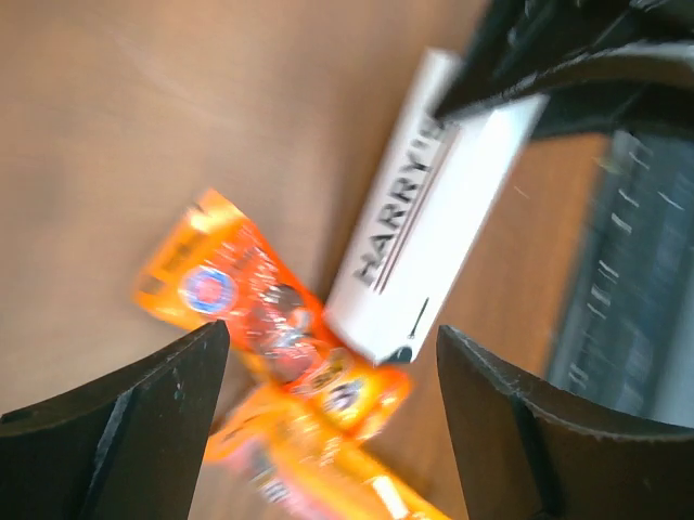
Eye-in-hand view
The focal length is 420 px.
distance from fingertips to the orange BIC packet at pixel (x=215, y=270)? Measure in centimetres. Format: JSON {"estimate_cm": 11.8}
